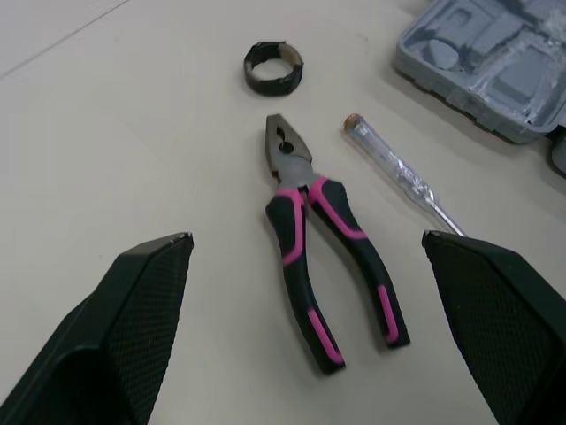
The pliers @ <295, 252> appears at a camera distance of 183 millimetres.
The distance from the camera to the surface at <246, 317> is 183 millimetres.
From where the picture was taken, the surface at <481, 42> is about 252 millimetres away.
